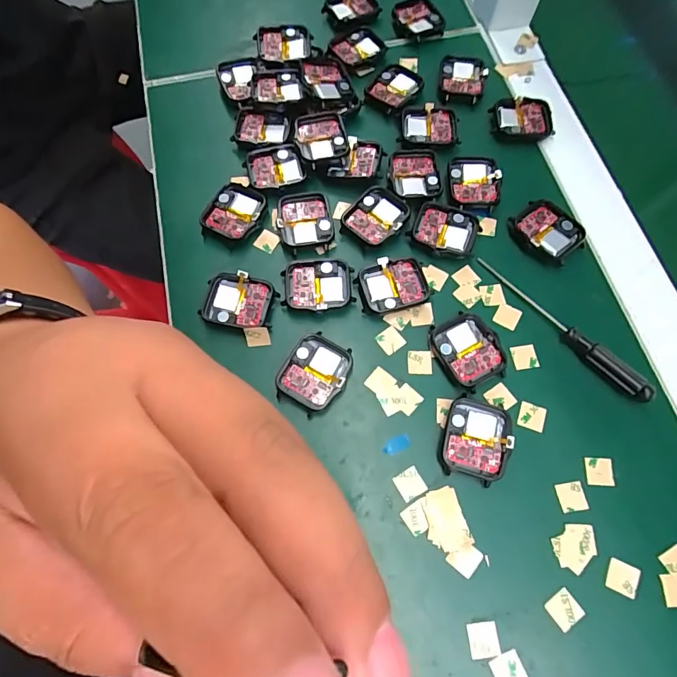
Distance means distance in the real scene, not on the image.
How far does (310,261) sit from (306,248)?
0.01 metres

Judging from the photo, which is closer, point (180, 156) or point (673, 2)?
point (180, 156)

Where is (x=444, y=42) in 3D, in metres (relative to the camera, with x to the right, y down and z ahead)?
(0.094, -0.264, 0.367)

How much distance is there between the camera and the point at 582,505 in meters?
0.24

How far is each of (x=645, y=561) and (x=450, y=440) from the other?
0.402 feet

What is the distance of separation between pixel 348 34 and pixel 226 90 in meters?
0.12

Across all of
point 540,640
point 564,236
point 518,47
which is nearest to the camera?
point 540,640

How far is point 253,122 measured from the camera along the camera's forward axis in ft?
1.07

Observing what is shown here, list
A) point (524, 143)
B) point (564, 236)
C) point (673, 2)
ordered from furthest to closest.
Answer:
point (673, 2) > point (524, 143) > point (564, 236)

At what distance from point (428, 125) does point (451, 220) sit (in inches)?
3.60

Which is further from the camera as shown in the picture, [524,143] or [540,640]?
[524,143]

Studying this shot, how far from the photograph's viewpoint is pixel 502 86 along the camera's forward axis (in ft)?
1.13

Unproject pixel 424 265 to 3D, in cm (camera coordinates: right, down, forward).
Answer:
(6.0, -5.1, 28.8)

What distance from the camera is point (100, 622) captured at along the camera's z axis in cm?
9.4

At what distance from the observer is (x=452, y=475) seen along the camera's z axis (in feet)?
0.79

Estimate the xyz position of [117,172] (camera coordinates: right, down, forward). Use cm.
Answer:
(-30.8, -23.1, 57.2)

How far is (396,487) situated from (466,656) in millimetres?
88

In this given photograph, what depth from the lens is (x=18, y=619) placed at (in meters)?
0.09

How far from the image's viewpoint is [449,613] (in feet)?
0.72

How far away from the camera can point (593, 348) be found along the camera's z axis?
0.842ft

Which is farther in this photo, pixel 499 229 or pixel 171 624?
pixel 499 229

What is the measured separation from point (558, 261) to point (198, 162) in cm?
29.1

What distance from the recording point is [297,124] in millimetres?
307
